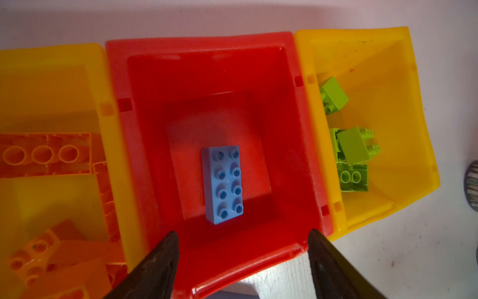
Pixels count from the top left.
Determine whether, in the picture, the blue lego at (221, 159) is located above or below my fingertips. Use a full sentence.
The blue lego at (221, 159) appears above the fingertips in the picture.
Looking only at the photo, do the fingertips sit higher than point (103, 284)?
Yep.
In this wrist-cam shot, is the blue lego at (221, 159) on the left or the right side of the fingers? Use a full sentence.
To grasp the blue lego at (221, 159), the jaws have to slide left.
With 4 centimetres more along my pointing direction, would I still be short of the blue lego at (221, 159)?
yep
